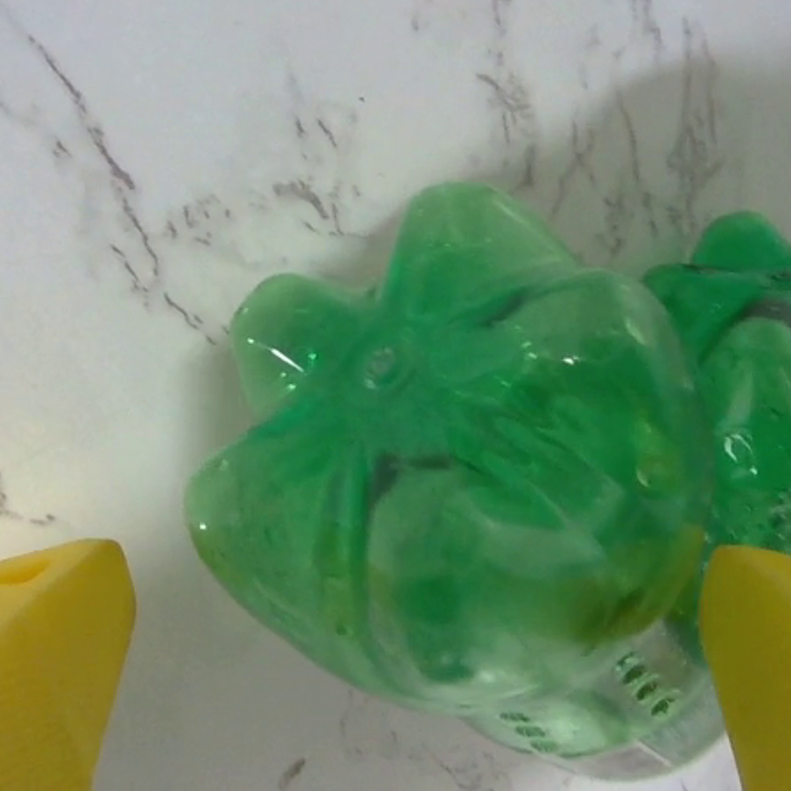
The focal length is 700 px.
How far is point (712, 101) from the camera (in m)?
0.156
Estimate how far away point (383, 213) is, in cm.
11.5
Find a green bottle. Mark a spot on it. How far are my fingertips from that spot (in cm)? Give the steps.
Where the fingertips would meet: at (415, 579), depth ≈ 9.5 cm
Green bottle: at (459, 506), depth ≈ 7.6 cm
Ahead = object depth - fingertip depth = 7.6 - 9.5 = -1.9 cm
Right of the fingertips ≈ 0.5 cm
Down from the fingertips ≈ -1.4 cm
Distance = √(ahead² + right² + down²) = √((-1.9)² + 0.5² + (-1.4)²) = 2.4 cm
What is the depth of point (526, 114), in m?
0.126
